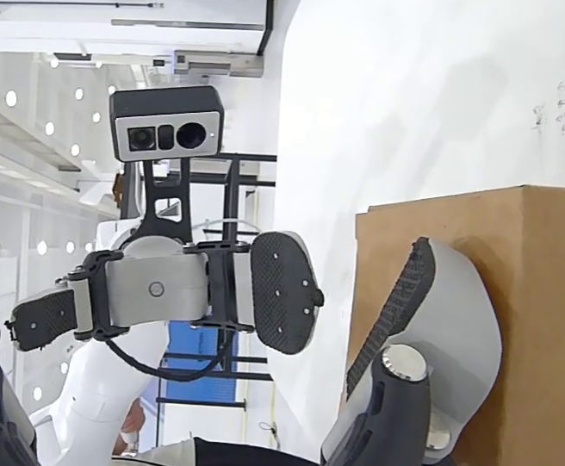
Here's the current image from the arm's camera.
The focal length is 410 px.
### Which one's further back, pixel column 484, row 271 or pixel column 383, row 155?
Farther: pixel column 383, row 155

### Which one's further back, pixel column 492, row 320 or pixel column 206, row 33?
Farther: pixel column 206, row 33

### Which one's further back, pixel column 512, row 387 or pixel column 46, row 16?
Farther: pixel column 46, row 16

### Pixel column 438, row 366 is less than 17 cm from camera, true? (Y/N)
Y

